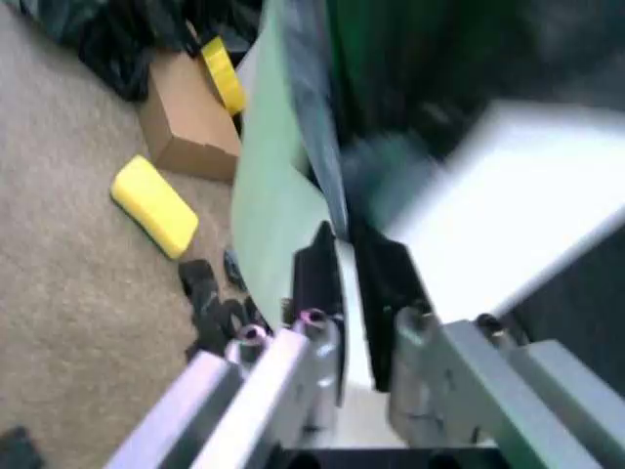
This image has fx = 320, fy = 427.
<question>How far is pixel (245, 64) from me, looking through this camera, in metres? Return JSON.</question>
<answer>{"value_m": 0.756}</answer>
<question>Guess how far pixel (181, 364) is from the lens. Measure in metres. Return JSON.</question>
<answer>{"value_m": 0.394}</answer>
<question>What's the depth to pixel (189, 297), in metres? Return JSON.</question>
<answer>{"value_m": 0.449}</answer>
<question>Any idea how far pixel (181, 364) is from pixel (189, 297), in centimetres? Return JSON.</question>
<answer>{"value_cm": 7.9}</answer>
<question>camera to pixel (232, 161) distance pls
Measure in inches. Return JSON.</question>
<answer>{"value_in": 24.6}</answer>
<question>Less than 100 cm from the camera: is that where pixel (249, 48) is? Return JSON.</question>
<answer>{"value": true}</answer>
